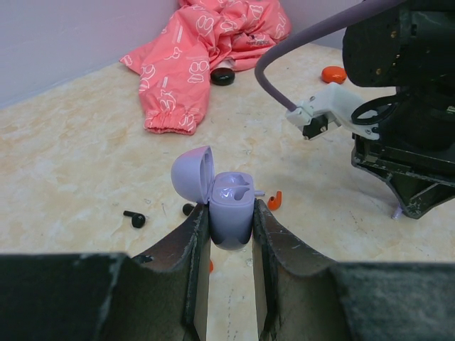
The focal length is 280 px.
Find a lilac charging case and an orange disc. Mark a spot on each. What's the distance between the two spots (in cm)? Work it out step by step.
Lilac charging case: pixel (228, 192), depth ≈ 12.9 cm
Orange disc: pixel (332, 74), depth ≈ 53.8 cm
Difference across the image ≈ 28.0 cm
Depth difference = 53.8 - 12.9 = 40.9 cm
Straight-line distance = √(difference across the image² + depth difference²) = √(28.0² + 40.9²) = 49.6 cm
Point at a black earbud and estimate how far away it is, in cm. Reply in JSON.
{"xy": [138, 219], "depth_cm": 31.1}
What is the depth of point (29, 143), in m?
0.43
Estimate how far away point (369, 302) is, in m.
0.03
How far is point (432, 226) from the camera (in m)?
0.30
